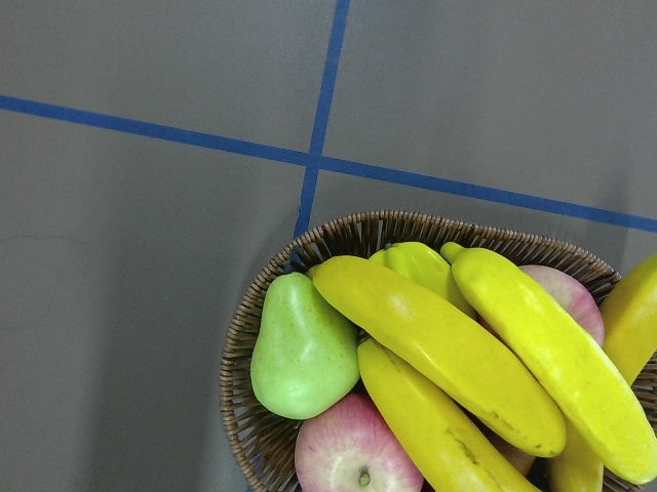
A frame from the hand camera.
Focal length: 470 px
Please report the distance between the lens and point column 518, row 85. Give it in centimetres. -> Depth: 36.9 centimetres.
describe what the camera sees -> A wicker basket of fruit, including bananas, a green pear and pinkish apples, sits on a grey surface marked with crossing blue lines.
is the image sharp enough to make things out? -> Yes, it's reasonably sharp, though a bit grainy.
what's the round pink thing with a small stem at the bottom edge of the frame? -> An apple, possibly fake
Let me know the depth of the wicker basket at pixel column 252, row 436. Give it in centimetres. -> Close to 32.1 centimetres.
